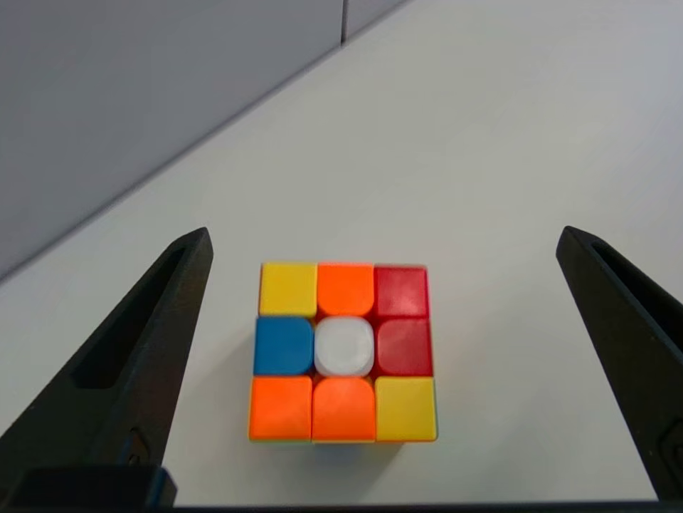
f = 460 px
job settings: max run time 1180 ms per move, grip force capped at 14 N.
Which one is less deep in the scene, the spot at pixel (461, 97) or the spot at pixel (297, 278)?
spot at pixel (297, 278)
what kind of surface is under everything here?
it's a plain, smooth white surface, like a tabletop.
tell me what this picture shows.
a scrambled puzzle cube with colorful tiles sits on a white surface between two open dark gripper jaws, with a grey panel in the top left.
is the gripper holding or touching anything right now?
no, the jaws are open and not touching anything.
Where along the depth axis is the spot at pixel (420, 457), counting from the camera, in centimeters? Digits only.
18.7
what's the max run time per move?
1180 ms
How far is the cube located at (341, 352) from where the picture was taken, in centimeters? Digits only.
14.7
